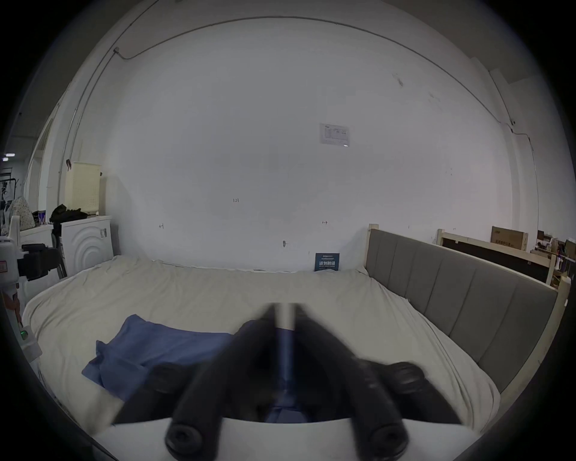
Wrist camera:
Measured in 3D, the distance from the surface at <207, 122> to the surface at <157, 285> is 113.8 centimetres.
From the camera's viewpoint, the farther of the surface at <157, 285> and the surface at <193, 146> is the surface at <193, 146>.
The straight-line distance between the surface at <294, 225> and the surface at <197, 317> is 80.5 centimetres.
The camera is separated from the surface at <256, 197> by 110.3 centimetres.
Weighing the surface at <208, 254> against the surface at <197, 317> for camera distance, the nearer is the surface at <197, 317>.
